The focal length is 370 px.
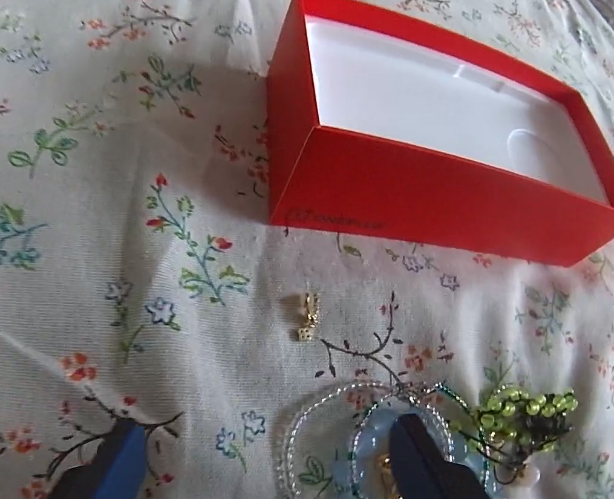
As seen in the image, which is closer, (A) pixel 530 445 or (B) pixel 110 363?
(B) pixel 110 363

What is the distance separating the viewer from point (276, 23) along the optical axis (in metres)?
0.239

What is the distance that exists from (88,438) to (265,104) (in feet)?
0.548

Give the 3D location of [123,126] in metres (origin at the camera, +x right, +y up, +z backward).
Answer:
(-0.075, 0.053, -0.169)

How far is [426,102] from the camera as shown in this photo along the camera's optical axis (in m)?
0.194

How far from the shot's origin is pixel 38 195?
5.72 inches

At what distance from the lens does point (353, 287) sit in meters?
0.175

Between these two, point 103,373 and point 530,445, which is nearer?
point 103,373

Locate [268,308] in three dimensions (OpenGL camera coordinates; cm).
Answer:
(-1.4, -2.2, -16.0)

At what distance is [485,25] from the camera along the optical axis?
1.054 feet

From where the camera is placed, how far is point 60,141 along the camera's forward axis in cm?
15.8

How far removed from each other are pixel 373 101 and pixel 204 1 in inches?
4.97

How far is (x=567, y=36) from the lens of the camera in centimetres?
36.2

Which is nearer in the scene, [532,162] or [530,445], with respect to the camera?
[530,445]

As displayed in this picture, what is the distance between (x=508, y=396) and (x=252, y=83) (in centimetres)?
18.9

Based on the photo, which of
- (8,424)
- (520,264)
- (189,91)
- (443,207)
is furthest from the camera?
(520,264)

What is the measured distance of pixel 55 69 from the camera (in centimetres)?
17.5

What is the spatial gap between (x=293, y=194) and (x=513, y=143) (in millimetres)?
125

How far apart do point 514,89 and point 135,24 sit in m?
0.208

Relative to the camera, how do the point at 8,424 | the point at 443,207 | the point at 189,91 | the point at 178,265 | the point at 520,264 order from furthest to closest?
the point at 520,264, the point at 189,91, the point at 443,207, the point at 178,265, the point at 8,424

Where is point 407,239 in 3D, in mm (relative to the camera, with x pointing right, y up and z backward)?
(45, 5, -195)

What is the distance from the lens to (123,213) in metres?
0.152

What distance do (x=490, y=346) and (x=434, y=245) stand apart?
5.3 centimetres
